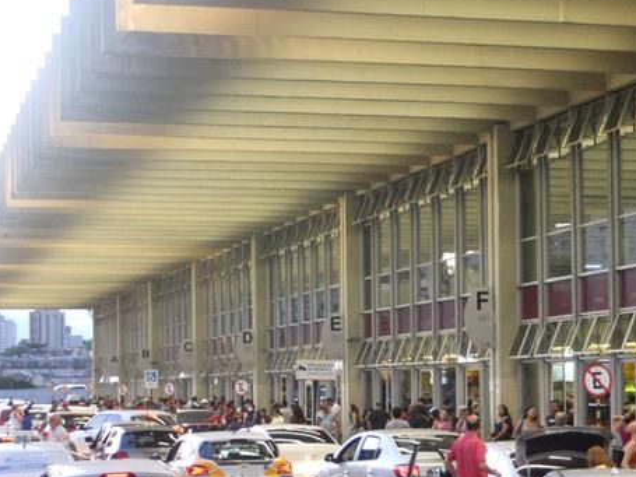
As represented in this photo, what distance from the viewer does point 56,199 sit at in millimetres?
49908

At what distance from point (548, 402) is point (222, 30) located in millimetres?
12533

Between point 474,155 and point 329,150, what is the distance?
3433 mm

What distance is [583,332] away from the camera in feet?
109

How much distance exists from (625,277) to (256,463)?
9455 mm

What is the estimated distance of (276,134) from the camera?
36994 mm

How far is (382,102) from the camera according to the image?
33.5 m

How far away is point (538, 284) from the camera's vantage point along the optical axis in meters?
35.3

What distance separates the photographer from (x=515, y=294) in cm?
3671

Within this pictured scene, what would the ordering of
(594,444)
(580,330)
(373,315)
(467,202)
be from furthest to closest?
(373,315), (467,202), (580,330), (594,444)

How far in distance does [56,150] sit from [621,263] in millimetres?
14433

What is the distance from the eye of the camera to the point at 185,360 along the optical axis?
7535 cm

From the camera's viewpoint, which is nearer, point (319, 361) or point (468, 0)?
point (468, 0)

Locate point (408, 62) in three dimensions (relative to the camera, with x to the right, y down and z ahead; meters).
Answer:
(1.55, -3.00, 28.28)

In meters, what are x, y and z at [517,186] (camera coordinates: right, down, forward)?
(4.46, -1.16, 36.76)

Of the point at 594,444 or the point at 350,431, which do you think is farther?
the point at 350,431

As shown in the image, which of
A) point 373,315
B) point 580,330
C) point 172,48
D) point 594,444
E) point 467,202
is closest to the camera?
point 594,444

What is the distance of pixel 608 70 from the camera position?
29.5 meters

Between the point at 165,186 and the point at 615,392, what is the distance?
18.3 meters

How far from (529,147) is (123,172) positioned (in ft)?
40.2

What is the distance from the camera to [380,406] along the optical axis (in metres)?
43.3

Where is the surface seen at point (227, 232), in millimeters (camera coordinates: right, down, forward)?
(-3285, -196, 60741)

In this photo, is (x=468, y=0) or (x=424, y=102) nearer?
(x=468, y=0)
